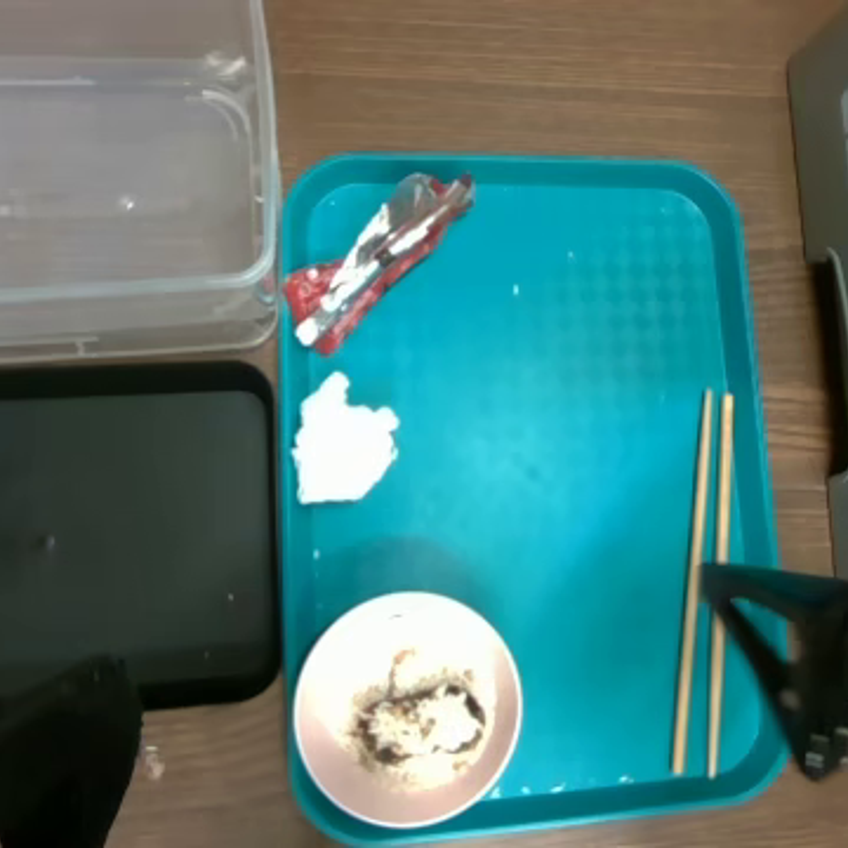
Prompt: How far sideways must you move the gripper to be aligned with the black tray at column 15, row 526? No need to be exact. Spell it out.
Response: left: twenty-eight centimetres

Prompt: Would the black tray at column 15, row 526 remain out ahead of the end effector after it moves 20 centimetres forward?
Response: yes

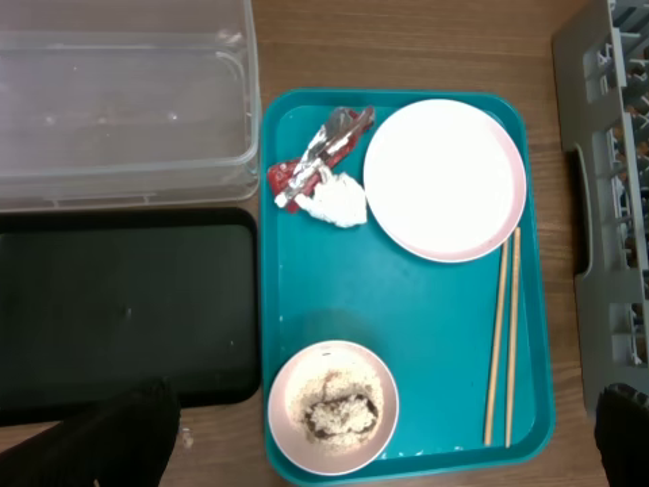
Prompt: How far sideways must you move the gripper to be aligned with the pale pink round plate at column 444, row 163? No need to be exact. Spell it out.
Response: right: six centimetres

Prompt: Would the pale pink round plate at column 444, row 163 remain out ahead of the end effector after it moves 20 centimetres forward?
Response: yes

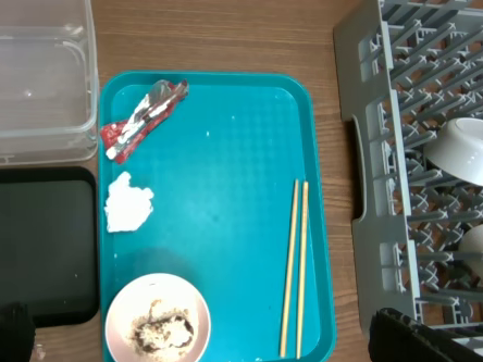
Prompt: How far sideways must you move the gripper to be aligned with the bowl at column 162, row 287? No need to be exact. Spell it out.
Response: left: five centimetres

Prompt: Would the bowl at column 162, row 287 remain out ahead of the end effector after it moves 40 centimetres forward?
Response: no

